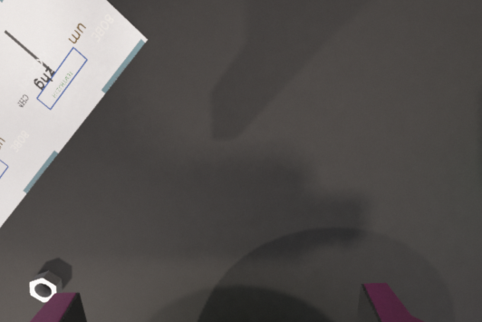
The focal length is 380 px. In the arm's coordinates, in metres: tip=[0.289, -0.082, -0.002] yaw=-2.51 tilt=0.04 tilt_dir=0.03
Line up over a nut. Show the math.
Nut: at (41, 289)
Where the gripper would land: (228, 242)
Offset right in the image ≈ -0.097 m
Offset up in the image ≈ -0.024 m
Image right, in the arm's axes = (cos(yaw), sin(yaw)) = (cos(-2.51), sin(-2.51)) = (-0.807, -0.590)
Image up, in the arm's axes = (-sin(yaw), cos(yaw)) = (0.590, -0.807)
Move = offset right * image right + offset up * image up = -0.097 * (-0.807, -0.590) + (-0.024) * (0.590, -0.807) = (0.064, 0.077) m
Target = tip + move = (0.289, -0.082) + (0.064, 0.077) = (0.353, -0.005) m
Length of the move = sqrt(0.064^2 + 0.077^2) = 0.100 m
Lined up to begin with (within 0.02 m)? 0.100 >= 0.02, so no
